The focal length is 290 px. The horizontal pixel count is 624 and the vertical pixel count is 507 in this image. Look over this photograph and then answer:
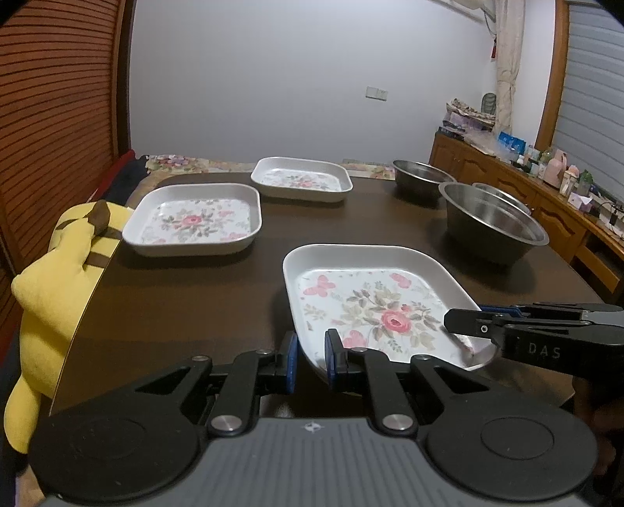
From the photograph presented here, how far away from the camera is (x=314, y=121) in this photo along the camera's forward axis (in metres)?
1.921

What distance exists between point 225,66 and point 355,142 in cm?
112.3

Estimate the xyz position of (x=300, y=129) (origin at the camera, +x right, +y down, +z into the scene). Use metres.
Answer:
(-0.105, -1.035, 1.940)

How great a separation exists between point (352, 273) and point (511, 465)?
20.7 cm

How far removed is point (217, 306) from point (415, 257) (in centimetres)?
17.5

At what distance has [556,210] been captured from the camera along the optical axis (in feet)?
3.553

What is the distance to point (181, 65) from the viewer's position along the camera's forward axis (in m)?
1.460

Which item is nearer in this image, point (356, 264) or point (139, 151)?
point (356, 264)

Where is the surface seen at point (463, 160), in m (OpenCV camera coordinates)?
(1.067, -0.803, 1.788)

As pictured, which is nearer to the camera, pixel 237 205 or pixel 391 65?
pixel 237 205

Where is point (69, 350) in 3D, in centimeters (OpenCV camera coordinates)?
(-18.6, 6.0, 15.6)

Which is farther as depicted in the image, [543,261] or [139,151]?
[139,151]

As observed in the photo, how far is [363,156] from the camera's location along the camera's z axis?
2.148 metres

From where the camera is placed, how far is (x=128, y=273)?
235mm

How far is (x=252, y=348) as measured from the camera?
19.3 centimetres

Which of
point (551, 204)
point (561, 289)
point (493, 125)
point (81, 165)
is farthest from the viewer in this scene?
point (493, 125)

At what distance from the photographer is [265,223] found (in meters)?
0.334

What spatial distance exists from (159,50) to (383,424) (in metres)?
2.282

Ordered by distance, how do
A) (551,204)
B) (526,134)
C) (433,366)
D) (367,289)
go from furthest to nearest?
(526,134) → (551,204) → (367,289) → (433,366)

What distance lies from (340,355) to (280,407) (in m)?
0.072

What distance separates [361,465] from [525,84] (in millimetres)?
2522

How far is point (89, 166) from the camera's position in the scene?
72.8 cm

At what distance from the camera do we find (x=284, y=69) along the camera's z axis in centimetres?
164.2
